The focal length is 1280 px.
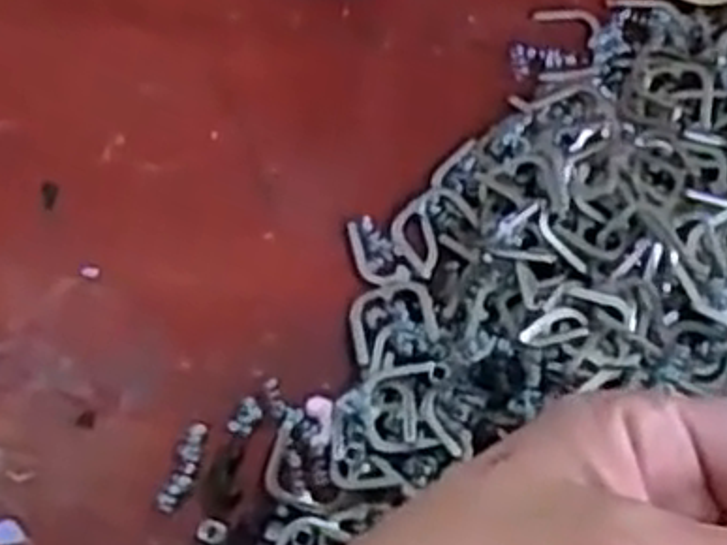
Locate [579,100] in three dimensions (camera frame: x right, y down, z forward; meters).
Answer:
(0.050, -0.040, 0.291)

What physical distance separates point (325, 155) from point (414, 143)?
2.0cm

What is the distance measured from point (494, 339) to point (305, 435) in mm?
45

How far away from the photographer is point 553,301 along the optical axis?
0.27 m

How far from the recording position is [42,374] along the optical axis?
288 millimetres

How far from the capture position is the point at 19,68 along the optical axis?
0.31 metres

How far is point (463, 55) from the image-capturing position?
0.991ft

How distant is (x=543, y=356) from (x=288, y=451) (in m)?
0.06

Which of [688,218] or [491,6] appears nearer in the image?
[688,218]

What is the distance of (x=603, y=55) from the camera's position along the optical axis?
296mm

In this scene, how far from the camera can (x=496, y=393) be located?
267mm

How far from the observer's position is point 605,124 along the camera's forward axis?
0.937 feet

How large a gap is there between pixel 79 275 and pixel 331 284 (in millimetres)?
55

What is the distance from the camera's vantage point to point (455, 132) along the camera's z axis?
295mm

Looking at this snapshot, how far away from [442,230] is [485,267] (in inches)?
0.59

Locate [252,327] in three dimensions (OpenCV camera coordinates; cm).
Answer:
(-2.4, 1.2, 28.6)

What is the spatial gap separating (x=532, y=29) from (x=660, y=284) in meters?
0.07

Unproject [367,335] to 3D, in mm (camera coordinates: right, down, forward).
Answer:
(1, 13, 282)

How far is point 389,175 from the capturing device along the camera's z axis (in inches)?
11.53
